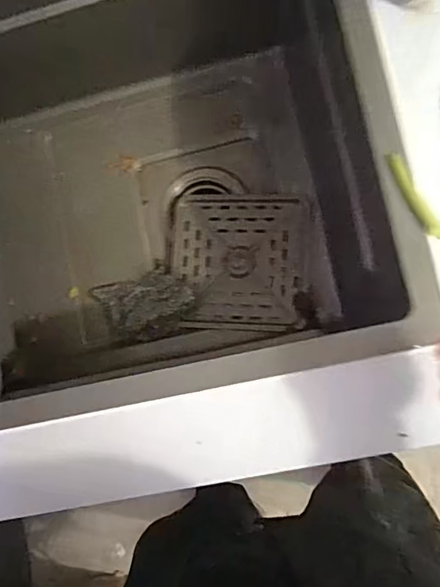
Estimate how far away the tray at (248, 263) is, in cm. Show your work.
Endpoints: (170, 263), (306, 263)
Real size ~ 15.9 cm
Size in the image = 306 - 170 = 136 px
Focal length ~ 510 px
Depth = focal length * real size / size in the image = 510 * 15.9 / 136 = 59.6 cm
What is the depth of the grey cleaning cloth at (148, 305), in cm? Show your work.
Endpoints: (104, 319), (195, 292)
Real size ~ 10.9 cm
Size in the image = sqrt((195 - 104)**2 + (319 - 292)**2) = 95 px
Depth = focal length * real size / size in the image = 510 * 10.9 / 95 = 58.5 cm
